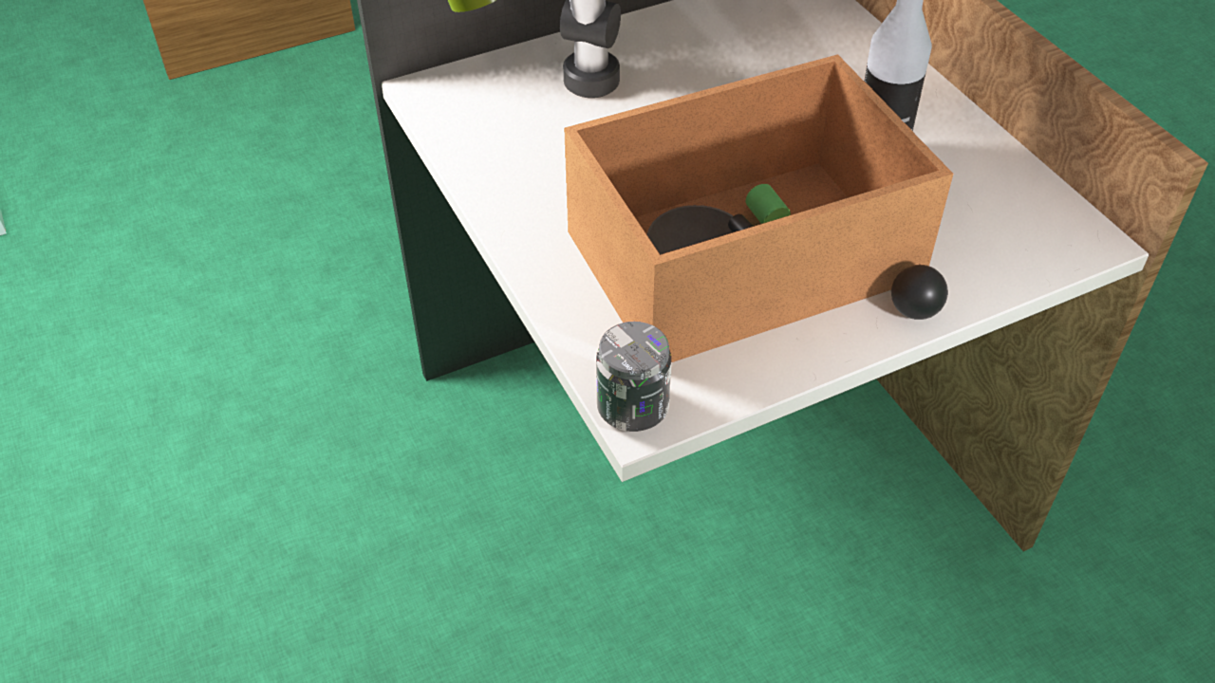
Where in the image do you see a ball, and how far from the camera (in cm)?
(919,292), 144.4 cm

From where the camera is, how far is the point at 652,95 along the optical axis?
180.0cm

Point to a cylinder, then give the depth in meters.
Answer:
(766, 204), 1.575 meters

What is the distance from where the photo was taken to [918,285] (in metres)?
1.45

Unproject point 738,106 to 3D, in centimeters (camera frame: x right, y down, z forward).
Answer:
(16.7, -29.8, 155.2)

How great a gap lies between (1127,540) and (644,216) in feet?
3.53

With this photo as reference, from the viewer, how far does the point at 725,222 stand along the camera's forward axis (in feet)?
5.12

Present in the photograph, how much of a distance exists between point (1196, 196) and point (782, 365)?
1674mm

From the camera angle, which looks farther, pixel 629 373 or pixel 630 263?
pixel 630 263

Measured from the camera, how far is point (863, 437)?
222.8cm

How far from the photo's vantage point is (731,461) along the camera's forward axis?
2192 mm

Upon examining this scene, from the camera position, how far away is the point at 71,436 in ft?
7.34

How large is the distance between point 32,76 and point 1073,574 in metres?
2.59

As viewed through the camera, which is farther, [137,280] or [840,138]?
[137,280]

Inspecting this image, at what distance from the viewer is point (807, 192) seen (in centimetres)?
164.7

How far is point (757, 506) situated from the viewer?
2.13m

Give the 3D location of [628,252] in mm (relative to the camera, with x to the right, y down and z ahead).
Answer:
(24, -100, 1384)

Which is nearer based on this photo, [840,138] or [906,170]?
[906,170]

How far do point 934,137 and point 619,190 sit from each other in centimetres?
48.5
